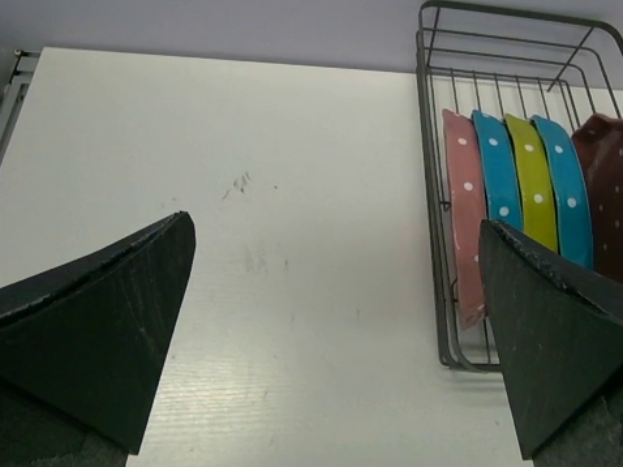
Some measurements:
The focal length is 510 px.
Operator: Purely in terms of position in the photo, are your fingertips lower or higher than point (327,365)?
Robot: Higher.
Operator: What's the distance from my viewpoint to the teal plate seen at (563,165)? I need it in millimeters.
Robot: 400 mm.
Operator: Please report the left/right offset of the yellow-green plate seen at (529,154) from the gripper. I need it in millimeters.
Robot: 140 mm right.
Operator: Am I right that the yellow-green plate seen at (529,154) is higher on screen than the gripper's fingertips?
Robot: Yes.
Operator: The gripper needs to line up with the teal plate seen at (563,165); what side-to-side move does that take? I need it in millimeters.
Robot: 167 mm right.
